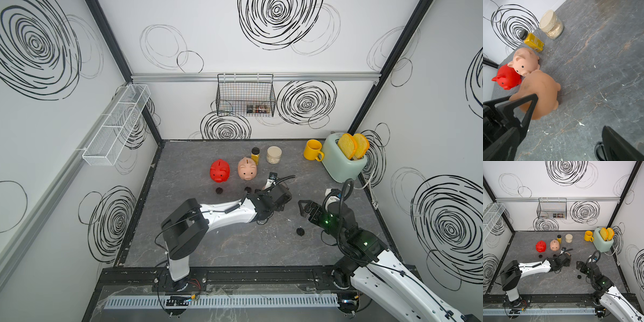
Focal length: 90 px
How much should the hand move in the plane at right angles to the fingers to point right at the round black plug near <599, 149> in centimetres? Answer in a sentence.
Lining up the fingers on the round black plug near <599, 149> means moving them 8.4 cm right and 12.6 cm down.

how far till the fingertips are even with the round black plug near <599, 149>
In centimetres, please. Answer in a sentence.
The fingertips would draw level with the round black plug near <599, 149> after a forward move of 5.0 cm.

